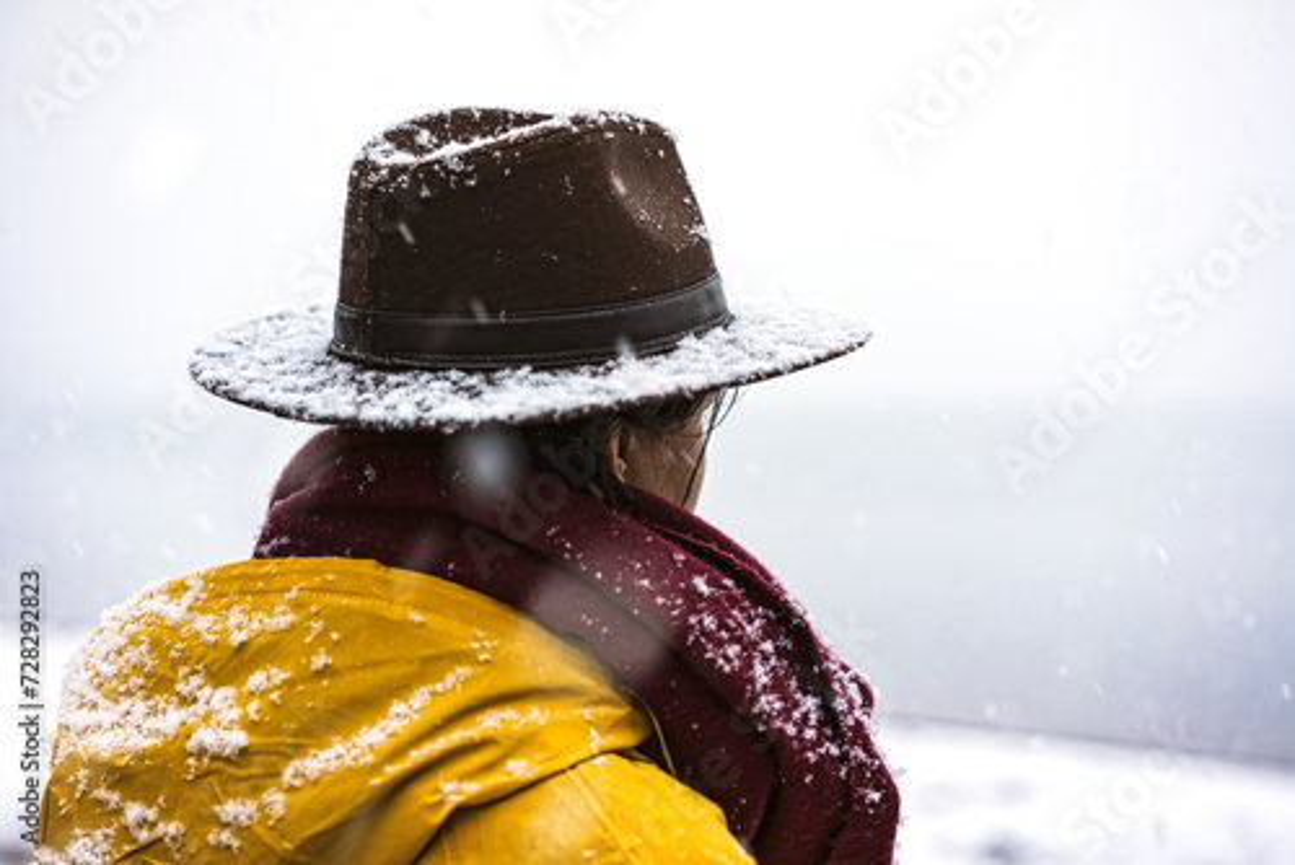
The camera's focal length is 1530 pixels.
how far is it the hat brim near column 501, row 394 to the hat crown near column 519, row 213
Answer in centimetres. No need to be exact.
10 cm

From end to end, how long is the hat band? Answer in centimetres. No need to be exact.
20 cm

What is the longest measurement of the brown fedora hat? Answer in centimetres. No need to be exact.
33 cm

